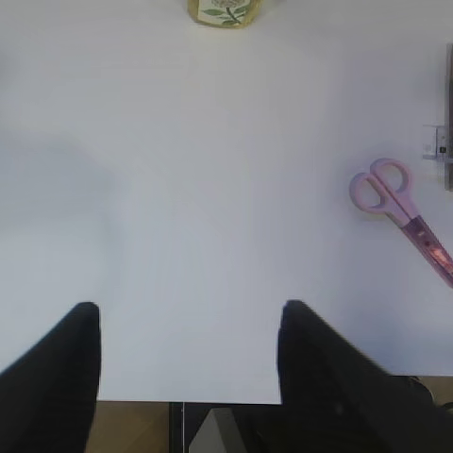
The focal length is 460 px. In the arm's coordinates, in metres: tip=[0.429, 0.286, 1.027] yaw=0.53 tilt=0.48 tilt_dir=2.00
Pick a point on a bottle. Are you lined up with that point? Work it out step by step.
Bottle: at (217, 13)
Spot straight below the gripper: (168, 285)
Offset right in the picture ≈ 0.037 m
Offset up in the picture ≈ 0.221 m
Picture right, in the arm's axes = (cos(yaw), sin(yaw)) = (cos(0.53), sin(0.53)) = (0.863, 0.506)
Picture up, in the arm's axes = (-sin(yaw), cos(yaw)) = (-0.506, 0.863)
Move = offset right × picture right + offset up × picture up = 0.037 × (0.863, 0.506) + 0.221 × (-0.506, 0.863) = (-0.080, 0.209) m
Goal = tip + move = (0.429, 0.286) + (-0.080, 0.209) = (0.349, 0.495) m
Length of the move = √((-0.080)² + 0.209²) = 0.224 m
Lined up (within 0.02 m)? 0.224 ≥ 0.02, so no
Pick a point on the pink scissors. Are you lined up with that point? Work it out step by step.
Pink scissors: at (395, 203)
Spot straight below the gripper: (168, 285)
Offset right in the picture ≈ 0.190 m
Offset up in the picture ≈ 0.071 m
Picture right, in the arm's axes = (cos(yaw), sin(yaw)) = (cos(0.53), sin(0.53)) = (0.863, 0.506)
Picture up, in the arm's axes = (-sin(yaw), cos(yaw)) = (-0.506, 0.863)
Move = offset right × picture right + offset up × picture up = 0.190 × (0.863, 0.506) + 0.071 × (-0.506, 0.863) = (0.128, 0.157) m
Goal = tip + move = (0.429, 0.286) + (0.128, 0.157) = (0.557, 0.443) m
Length of the move = √(0.128² + 0.157²) = 0.203 m
Lined up (within 0.02 m)? 0.203 ≥ 0.02, so no
